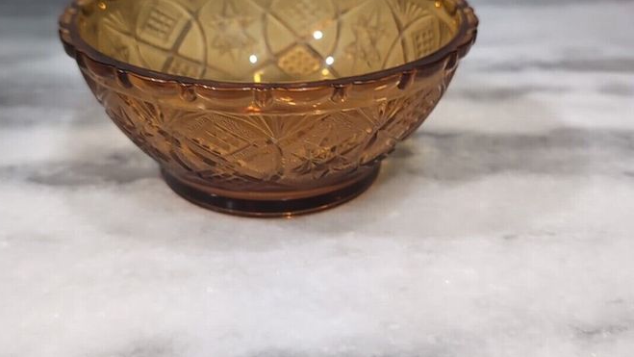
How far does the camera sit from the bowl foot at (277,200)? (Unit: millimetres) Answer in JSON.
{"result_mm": 397}
